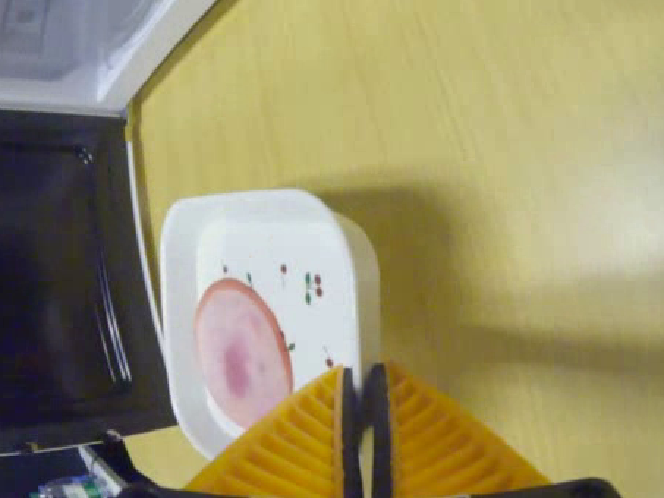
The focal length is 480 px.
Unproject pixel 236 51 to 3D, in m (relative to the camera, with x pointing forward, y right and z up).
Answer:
(0.306, -0.070, 0.159)

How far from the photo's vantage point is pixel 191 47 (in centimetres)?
35.8

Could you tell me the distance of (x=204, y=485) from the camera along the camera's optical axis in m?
0.09

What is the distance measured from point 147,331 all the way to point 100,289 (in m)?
0.06

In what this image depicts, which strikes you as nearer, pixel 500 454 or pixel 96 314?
pixel 500 454

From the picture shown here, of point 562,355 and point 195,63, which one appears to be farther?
point 195,63

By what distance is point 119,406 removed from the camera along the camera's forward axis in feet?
1.26

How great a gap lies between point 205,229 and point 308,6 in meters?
0.16

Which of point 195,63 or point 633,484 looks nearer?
point 633,484

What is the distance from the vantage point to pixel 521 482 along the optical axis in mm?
84

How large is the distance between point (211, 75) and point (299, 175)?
0.473 feet

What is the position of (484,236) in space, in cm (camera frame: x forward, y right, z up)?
(18.5, 6.2, 0.5)

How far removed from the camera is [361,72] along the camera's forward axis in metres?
0.22

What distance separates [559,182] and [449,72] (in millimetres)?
74

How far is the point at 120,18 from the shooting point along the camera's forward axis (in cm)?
34.9

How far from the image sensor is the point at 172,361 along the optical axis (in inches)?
10.68

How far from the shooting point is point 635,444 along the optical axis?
143 mm

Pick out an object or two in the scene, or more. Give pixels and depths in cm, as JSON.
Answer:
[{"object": "pink round slice", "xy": [241, 356], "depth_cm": 23.8}, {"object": "white square plate", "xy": [343, 248], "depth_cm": 14.5}, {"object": "table", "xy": [650, 87], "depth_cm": 12.5}]
